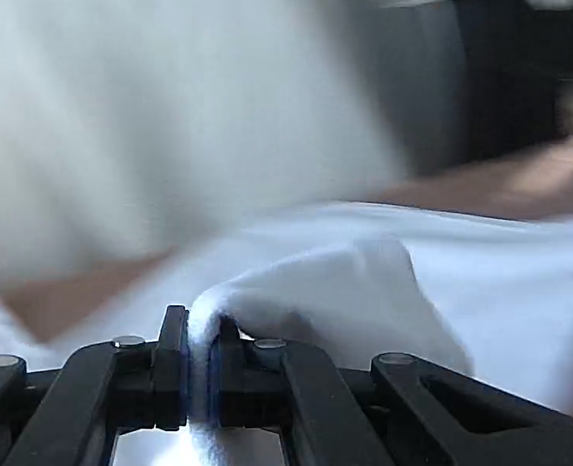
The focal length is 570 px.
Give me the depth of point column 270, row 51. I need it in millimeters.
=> 837
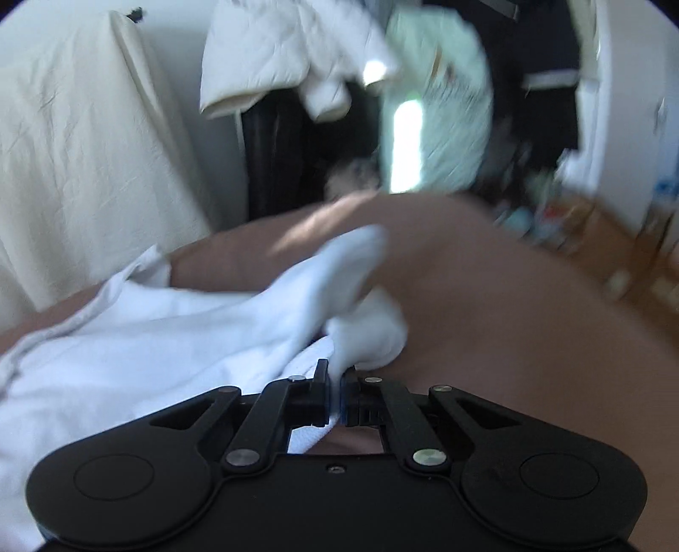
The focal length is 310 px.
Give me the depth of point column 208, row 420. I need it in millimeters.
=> 68
